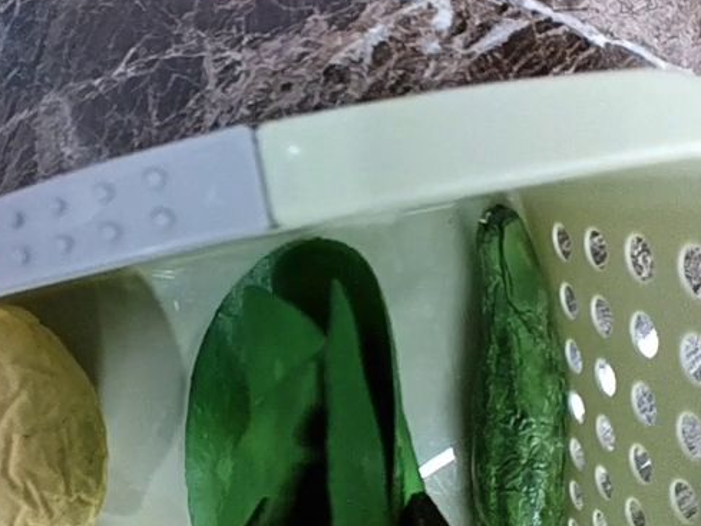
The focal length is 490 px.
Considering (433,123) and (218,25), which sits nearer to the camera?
(433,123)

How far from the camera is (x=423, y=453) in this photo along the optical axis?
0.139m

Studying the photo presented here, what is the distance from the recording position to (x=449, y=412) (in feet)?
0.447

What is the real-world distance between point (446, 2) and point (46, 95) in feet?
0.397

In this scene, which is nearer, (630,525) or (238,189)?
(238,189)

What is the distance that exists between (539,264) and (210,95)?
98 millimetres

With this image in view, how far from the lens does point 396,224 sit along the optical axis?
0.422ft

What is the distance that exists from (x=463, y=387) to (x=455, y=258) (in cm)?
3.7

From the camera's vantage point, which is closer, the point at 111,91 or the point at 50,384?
the point at 50,384

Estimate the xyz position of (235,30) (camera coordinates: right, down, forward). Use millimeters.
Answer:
(-31, -64, 122)

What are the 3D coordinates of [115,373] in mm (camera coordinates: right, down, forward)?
(-70, 33, 134)

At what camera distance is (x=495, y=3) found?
12.2cm

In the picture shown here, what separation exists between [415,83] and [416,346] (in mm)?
71

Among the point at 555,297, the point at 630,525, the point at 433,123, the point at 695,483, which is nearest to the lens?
the point at 433,123

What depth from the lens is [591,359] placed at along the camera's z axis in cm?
10.5

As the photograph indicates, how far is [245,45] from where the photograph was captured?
12.3 centimetres

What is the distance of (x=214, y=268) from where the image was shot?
5.13 inches

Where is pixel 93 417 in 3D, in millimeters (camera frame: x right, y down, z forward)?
(-66, 40, 110)

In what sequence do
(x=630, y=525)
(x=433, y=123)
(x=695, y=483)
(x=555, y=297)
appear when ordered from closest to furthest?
(x=433, y=123), (x=695, y=483), (x=630, y=525), (x=555, y=297)

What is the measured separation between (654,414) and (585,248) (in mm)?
38

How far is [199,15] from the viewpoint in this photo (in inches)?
4.77

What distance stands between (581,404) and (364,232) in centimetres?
7.3

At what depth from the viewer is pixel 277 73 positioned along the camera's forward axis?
4.90 inches
